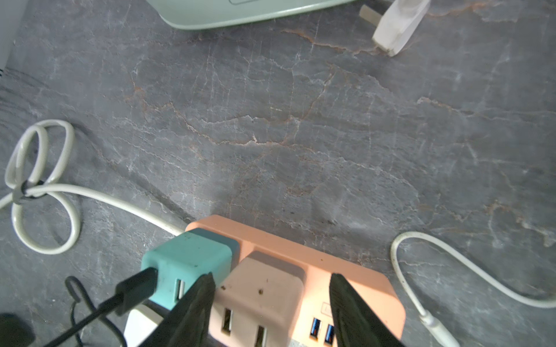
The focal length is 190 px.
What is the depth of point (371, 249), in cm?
14.5
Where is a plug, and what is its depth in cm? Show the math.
Position in the image: (257, 298)
Edges: (215, 292), (298, 312)
Span in pixels = √((298 − 215)² + (312 − 292)²) = 85 px
Physical span ≈ 4.0 cm
Distance from the camera = focal length × physical span / span in pixels = 190 × 4.0 / 85 = 8.9 cm
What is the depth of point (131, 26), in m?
0.22
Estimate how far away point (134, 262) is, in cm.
20.8
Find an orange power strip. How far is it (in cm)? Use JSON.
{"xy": [319, 264], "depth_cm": 12.3}
